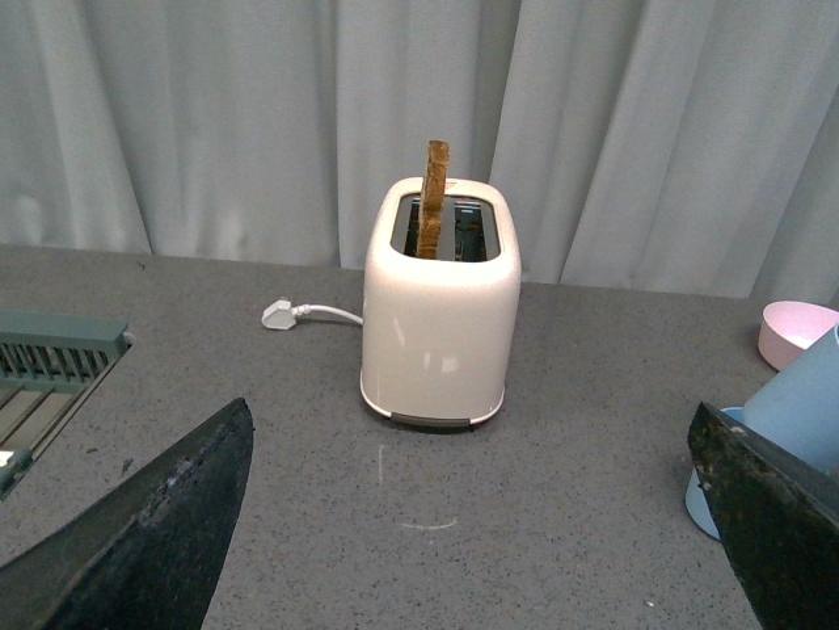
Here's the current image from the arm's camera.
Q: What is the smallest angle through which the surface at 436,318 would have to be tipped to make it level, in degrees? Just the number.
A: 88
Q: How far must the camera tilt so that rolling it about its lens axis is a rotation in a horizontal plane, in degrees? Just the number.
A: 57
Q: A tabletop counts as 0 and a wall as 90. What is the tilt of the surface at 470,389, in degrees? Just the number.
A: 89
